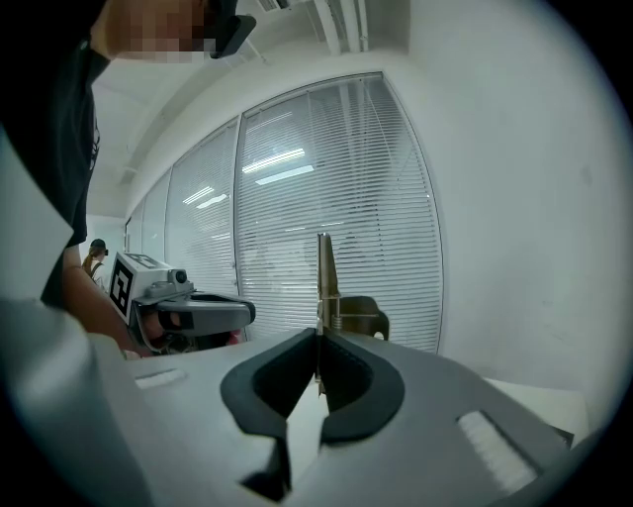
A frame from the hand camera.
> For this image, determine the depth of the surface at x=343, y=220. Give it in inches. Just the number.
27.4
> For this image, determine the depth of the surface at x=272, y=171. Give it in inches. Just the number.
31.8
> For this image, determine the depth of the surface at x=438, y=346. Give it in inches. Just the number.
21.4
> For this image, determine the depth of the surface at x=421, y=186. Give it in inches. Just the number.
23.0
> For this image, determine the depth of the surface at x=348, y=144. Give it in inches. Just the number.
26.9
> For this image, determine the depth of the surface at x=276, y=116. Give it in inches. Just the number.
31.9
